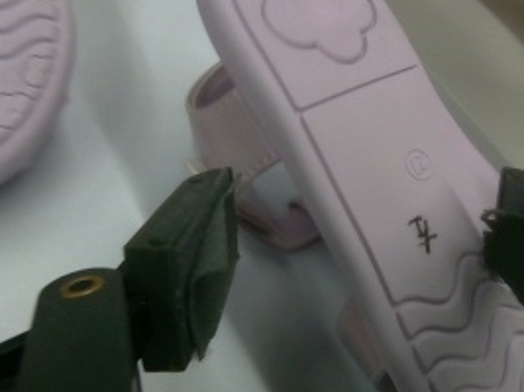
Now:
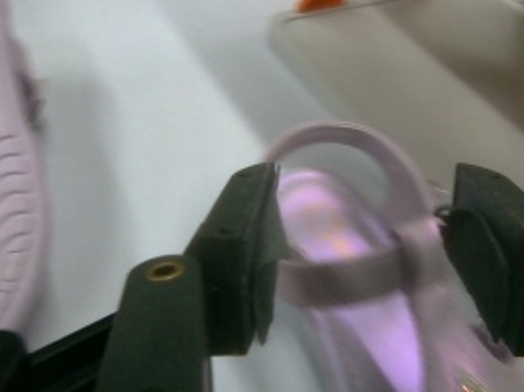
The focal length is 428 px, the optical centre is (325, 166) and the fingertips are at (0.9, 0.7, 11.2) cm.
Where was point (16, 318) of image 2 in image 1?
[39, 128]
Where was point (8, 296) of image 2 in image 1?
[31, 103]
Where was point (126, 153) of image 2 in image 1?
[140, 11]
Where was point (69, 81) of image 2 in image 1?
out of view
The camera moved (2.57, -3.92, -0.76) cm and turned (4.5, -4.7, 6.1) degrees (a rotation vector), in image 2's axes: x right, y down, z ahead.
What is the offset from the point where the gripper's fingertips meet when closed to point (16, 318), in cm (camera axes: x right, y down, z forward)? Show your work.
In image 1: (39, 128)
Lens distortion: small
With the camera's turn undone = (39, 128) rotated by (-4.5, 4.7, -6.1) degrees = (87, 190)
Shift in y = 190 - 318 = -128 px
Pixels from centre = 190 - 166 = 24 px
Depth = (focal length * move down - pixels from centre * move ahead) / shift = (428 * (-3.92) - 24 * (-0.76)) / (-128) = (-1677.76 - (-18.24)) / (-128) = -1659.52 / (-128) = 13.0 cm
Right of the camera = (x - centre x) * depth / focal length = (16 - 325) * 13.0 / 428 = -9.4 cm
Down from the camera = (y - centre y) * depth / focal length = (318 - 166) * 13.0 / 428 = 4.6 cm
From the fingertips = (right, down, depth) - fingertips = (-9.4, 4.6, 13.0) - (0.9, 0.7, 11.2) = (-10.3, 3.9, 1.8) cm
Would closing now pinch that exact spot? no
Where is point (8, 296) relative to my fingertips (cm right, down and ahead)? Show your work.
In image 1: (31, 103)
Lens distortion: small
With the camera's turn undone = (31, 103) rotated by (-4.5, 4.7, -6.1) degrees = (78, 167)
Shift in y = 167 - 296 = -129 px
Pixels from centre = 167 - 166 = 1 px
Depth = (focal length * move down - pixels from centre * move ahead) / shift = (428 * (-3.92) - 1 * (-0.76)) / (-129) = (-1677.76 - (-0.76)) / (-129) = -1677 / (-129) = 13.0 cm
Right of the camera = (x - centre x) * depth / focal length = (8 - 325) * 13.0 / 428 = -9.6 cm
Down from the camera = (y - centre y) * depth / focal length = (296 - 166) * 13.0 / 428 = 3.9 cm
From the fingertips = (right, down, depth) - fingertips = (-9.6, 3.9, 13.0) - (0.9, 0.7, 11.2) = (-10.5, 3.2, 1.8) cm
Would closing now pinch that exact spot? no
